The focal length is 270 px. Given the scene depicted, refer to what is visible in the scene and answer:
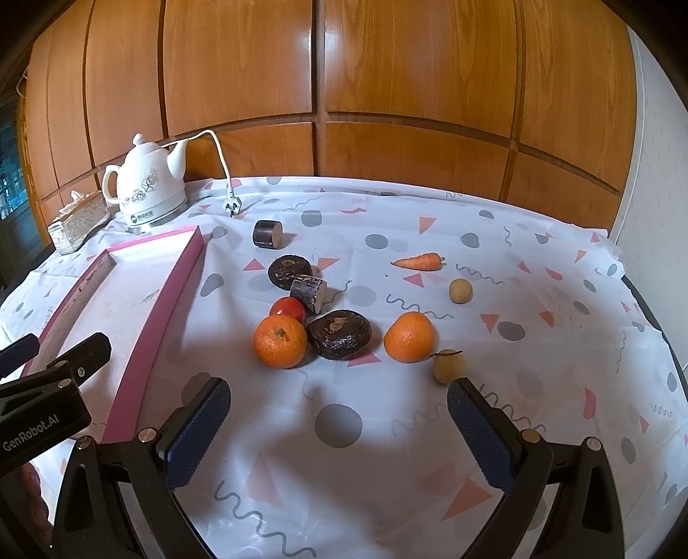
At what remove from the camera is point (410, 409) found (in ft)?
0.550

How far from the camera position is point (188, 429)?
0.067 metres

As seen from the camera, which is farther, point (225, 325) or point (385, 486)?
point (225, 325)

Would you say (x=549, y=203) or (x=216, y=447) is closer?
(x=216, y=447)

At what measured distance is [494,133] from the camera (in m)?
0.369

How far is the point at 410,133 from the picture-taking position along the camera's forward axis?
411 millimetres

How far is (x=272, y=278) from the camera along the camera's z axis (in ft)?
0.851

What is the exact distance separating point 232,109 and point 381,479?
621 mm

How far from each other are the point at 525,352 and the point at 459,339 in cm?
7.2

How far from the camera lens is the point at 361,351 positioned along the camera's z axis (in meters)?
0.208

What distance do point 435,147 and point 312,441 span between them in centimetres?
50.5

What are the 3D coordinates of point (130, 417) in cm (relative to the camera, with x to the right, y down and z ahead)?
(-14.6, 8.2, 12.9)

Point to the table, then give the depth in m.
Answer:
[538, 344], 0.206 m

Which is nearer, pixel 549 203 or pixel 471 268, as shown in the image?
pixel 471 268

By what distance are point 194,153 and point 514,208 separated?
708 millimetres

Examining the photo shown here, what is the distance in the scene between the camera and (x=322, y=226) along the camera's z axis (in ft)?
1.201

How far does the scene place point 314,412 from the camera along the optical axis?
16.5cm

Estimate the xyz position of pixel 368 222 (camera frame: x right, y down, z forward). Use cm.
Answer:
(4.3, -11.0, 36.5)
